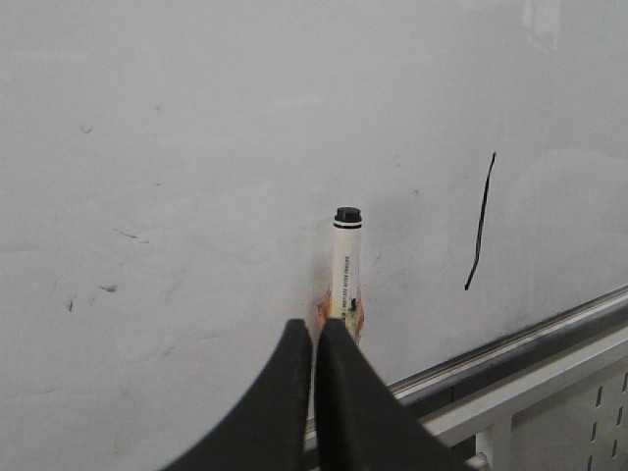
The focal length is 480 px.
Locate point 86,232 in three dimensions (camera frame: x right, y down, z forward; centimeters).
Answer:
(-10.1, 0.7, 21.6)

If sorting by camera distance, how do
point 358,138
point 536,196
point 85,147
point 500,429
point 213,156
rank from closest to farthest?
1. point 85,147
2. point 213,156
3. point 358,138
4. point 536,196
5. point 500,429

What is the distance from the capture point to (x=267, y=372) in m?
0.086

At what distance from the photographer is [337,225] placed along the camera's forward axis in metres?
0.251

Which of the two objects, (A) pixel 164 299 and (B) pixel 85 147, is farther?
(A) pixel 164 299

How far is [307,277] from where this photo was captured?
272mm

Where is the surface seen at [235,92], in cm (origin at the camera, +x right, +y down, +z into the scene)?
(-3.8, -5.8, 22.9)

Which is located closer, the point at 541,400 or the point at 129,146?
the point at 129,146

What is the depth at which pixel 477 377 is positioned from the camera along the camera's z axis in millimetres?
360

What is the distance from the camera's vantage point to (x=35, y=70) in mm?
194

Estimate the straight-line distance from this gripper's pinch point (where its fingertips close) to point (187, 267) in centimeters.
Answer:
13.8

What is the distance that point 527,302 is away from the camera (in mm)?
366

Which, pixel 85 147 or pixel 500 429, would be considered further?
pixel 500 429

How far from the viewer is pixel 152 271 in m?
0.232

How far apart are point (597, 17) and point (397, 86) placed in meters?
0.165

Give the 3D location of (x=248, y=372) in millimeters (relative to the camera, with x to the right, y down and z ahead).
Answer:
(-37, 87, 270)

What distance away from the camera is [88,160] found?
8.25 inches

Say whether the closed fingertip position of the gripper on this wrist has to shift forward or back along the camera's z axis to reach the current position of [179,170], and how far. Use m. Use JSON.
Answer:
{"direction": "forward", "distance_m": 0.110}

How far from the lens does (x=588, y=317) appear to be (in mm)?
401

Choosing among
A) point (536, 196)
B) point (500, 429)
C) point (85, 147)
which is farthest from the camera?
point (500, 429)

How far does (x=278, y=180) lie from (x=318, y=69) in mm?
60

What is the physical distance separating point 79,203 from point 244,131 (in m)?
0.080

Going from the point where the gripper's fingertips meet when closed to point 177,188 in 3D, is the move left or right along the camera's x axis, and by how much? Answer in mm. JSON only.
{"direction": "left", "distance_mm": 64}

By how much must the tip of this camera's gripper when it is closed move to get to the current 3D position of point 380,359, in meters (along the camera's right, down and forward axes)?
(0.043, 0.060, 0.196)

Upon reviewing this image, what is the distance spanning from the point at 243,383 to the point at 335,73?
17.5cm

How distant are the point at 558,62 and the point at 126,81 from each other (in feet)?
0.876

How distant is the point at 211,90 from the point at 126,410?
0.535 feet
